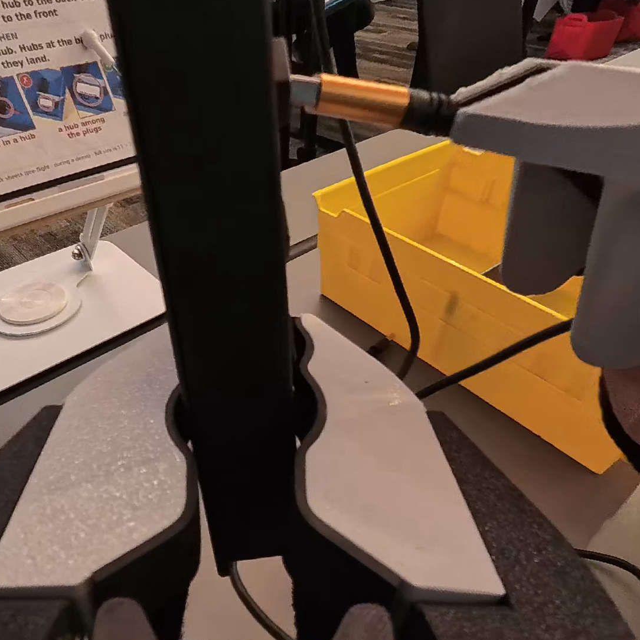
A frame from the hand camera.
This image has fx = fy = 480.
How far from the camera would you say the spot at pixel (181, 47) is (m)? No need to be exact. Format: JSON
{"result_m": 0.06}
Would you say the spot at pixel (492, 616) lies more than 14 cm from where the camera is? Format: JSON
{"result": false}
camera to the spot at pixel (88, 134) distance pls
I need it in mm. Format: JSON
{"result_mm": 314}
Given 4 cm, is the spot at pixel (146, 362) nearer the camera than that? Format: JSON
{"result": false}
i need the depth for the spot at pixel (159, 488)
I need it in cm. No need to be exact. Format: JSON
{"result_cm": 7}
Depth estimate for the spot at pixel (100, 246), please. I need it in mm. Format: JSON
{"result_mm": 504}
